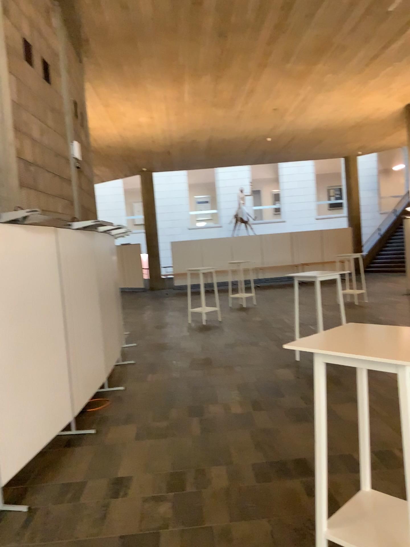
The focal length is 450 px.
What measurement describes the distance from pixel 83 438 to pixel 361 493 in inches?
101

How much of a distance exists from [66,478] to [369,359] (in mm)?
2566

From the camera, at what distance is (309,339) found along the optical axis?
204cm

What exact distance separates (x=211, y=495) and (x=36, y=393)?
61.9 inches

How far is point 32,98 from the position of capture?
447 cm

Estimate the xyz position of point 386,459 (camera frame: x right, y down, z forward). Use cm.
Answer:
(129, 136, 321)

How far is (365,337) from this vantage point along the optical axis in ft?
6.84

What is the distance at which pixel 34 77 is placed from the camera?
455 cm

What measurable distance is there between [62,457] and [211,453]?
1.22 metres

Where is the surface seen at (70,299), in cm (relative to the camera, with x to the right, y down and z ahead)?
(-131, 31, 445)

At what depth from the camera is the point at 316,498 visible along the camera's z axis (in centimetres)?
203

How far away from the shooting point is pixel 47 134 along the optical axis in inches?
193

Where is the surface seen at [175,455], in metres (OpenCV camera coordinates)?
(-0.23, 1.48, 3.58)

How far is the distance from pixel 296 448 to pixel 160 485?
3.56 ft

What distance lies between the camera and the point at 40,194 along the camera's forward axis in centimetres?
456

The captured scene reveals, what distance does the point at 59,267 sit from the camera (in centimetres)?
425

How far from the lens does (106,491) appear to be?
313 cm
